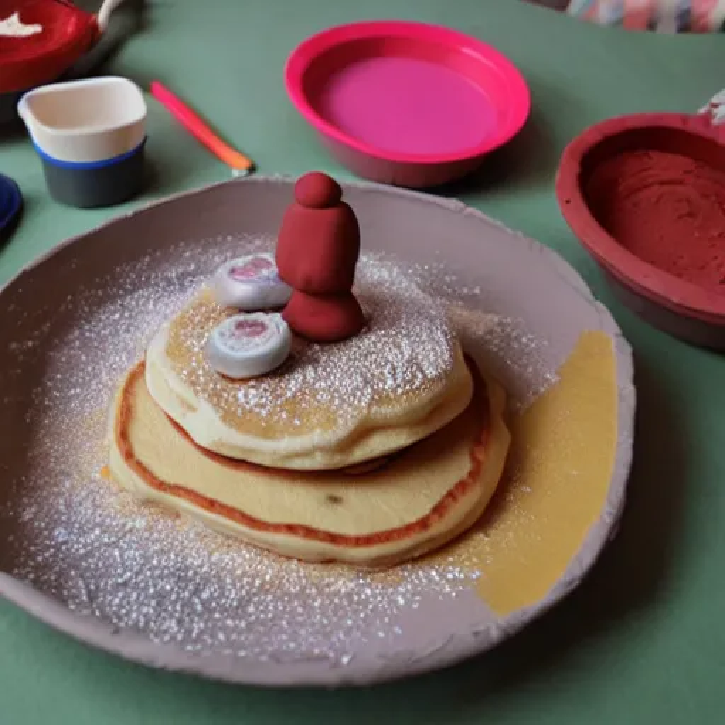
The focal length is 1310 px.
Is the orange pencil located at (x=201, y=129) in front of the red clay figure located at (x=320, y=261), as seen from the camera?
No.
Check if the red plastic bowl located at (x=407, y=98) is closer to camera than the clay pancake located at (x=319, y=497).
No.
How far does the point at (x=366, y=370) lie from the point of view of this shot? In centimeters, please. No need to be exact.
44 centimeters.
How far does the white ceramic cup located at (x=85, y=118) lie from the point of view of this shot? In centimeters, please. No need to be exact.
57 centimeters.
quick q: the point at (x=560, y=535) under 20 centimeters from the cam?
No.
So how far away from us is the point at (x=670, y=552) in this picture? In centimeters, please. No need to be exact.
45 centimeters.
